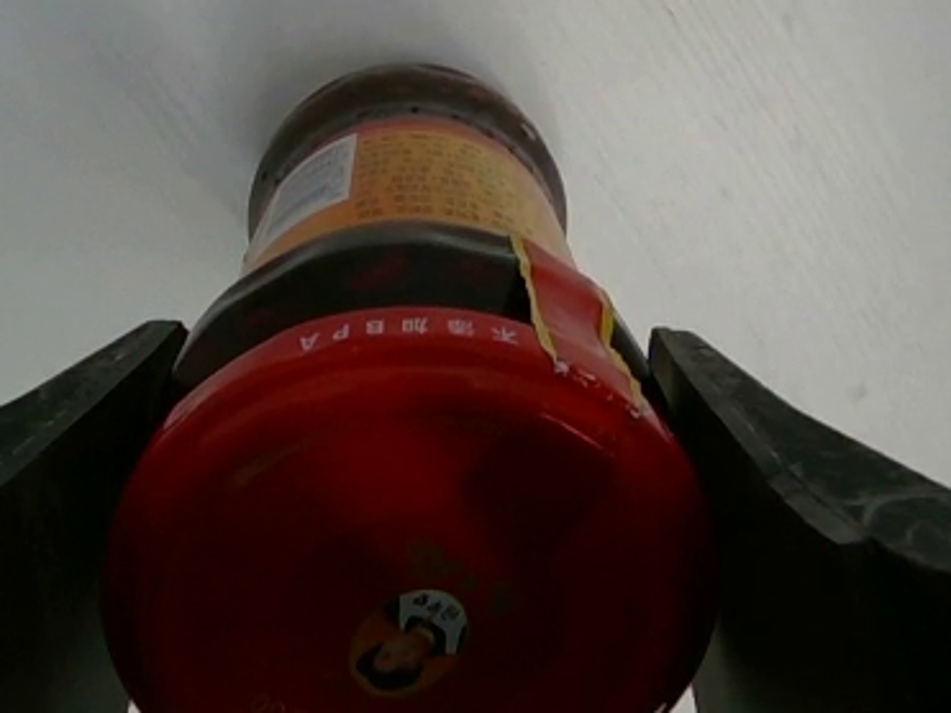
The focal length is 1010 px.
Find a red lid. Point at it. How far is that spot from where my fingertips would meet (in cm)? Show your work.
Where the fingertips would meet: at (418, 348), depth: about 14.9 cm
Red lid: at (408, 591), depth: about 10.0 cm
Forward = object depth - fingertip depth = 10.0 - 14.9 = -4.9 cm
Right of the fingertips: about 0.1 cm
Down from the fingertips: about 1.9 cm
Total distance = sqrt(forward^2 + right^2 + down^2) = sqrt((-4.9)^2 + 0.1^2 + 1.9^2) = 5.3 cm
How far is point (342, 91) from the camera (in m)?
0.21
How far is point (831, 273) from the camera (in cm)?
24.1
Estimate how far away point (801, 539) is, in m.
0.08
